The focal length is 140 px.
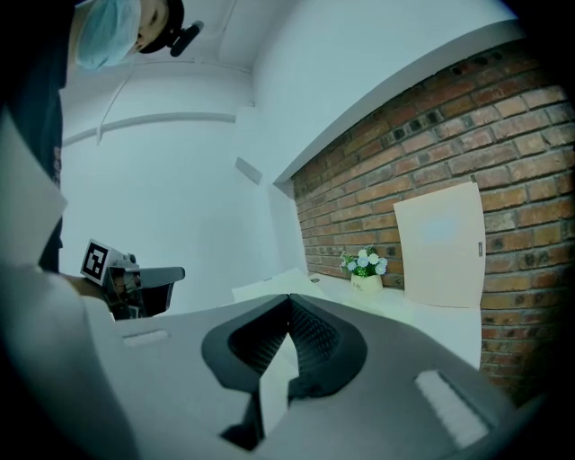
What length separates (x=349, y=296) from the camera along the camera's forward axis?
0.48 meters

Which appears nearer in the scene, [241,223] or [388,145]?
[388,145]

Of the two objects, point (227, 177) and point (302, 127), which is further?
point (227, 177)

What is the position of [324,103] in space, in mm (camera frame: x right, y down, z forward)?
(135, -488, 421)

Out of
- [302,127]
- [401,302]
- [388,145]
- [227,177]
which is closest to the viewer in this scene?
[401,302]

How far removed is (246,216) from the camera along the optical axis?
921mm

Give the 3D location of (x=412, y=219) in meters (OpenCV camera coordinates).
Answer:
(0.347, -0.021, 0.310)

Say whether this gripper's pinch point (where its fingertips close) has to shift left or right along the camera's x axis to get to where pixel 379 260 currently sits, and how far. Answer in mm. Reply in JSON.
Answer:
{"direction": "right", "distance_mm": 333}

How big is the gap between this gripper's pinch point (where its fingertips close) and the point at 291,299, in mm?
13

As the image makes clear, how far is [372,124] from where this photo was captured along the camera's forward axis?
416 mm

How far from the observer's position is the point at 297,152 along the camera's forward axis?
623mm

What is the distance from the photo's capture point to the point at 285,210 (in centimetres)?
93.3

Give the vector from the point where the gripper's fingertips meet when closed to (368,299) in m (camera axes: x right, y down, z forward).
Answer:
(0.286, 0.206, 0.306)

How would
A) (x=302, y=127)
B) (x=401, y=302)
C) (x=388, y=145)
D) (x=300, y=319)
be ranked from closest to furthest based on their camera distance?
(x=300, y=319) < (x=401, y=302) < (x=388, y=145) < (x=302, y=127)

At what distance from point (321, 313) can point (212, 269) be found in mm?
873

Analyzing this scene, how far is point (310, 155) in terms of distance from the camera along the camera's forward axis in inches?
25.78

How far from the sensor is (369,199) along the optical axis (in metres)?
0.50

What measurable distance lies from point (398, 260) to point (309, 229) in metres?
0.54

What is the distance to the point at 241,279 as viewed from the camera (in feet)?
2.70

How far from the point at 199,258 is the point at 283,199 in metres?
0.67

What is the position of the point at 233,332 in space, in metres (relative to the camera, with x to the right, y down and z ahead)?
(-0.025, 0.047, 0.048)

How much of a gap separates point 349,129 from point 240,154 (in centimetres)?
69.1

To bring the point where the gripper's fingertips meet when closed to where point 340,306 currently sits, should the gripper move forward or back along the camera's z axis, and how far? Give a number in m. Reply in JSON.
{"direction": "back", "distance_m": 0.028}

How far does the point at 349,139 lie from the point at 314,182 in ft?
1.03

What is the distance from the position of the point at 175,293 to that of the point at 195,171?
0.80 meters

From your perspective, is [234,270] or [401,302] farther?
[234,270]

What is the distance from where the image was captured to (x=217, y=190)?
85.5 cm
